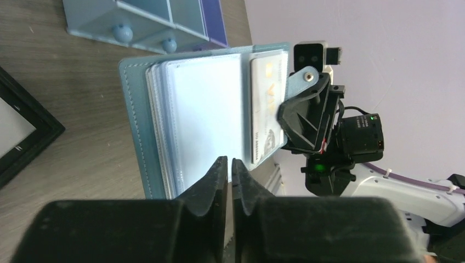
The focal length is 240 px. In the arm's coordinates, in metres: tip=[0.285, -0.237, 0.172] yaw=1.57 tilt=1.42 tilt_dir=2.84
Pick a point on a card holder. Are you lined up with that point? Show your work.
Card holder: at (175, 150)
Spot straight below the gripper: (73, 179)
Error right in the picture ≈ -0.029 m (as if seen from straight overhead; perspective puts the point's pixel right of the landing spot)
Error up in the picture ≈ 0.002 m
Picture right, in the arm's axes = (cos(yaw), sin(yaw)) = (cos(1.57), sin(1.57)) = (0.001, 1.000)
Picture up, in the arm's axes = (-sin(yaw), cos(yaw)) = (-1.000, 0.001)
Move = error right × picture right + error up × picture up = -0.029 × (0.001, 1.000) + 0.002 × (-1.000, 0.001) = (-0.002, -0.029) m
Target = tip + move = (0.285, -0.237) + (-0.002, -0.029) = (0.283, -0.266) m
Length of the move = √((-0.002)² + (-0.029)²) = 0.029 m
Lined up (within 0.02 m)? 0.029 ≥ 0.02, so no
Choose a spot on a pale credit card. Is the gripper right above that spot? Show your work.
Pale credit card: at (268, 67)
Spot straight below the gripper: (73, 179)
Error right in the picture ≈ 0.022 m
Error up in the picture ≈ 0.078 m
Picture right, in the arm's axes = (cos(yaw), sin(yaw)) = (cos(1.57), sin(1.57)) = (0.001, 1.000)
Picture up, in the arm's axes = (-sin(yaw), cos(yaw)) = (-1.000, 0.001)
Move = error right × picture right + error up × picture up = 0.022 × (0.001, 1.000) + 0.078 × (-1.000, 0.001) = (-0.078, 0.022) m
Target = tip + move = (0.285, -0.237) + (-0.078, 0.022) = (0.207, -0.215) m
Length of the move = √((-0.078)² + 0.022²) = 0.081 m
Lined up (within 0.02 m)? 0.081 ≥ 0.02, so no
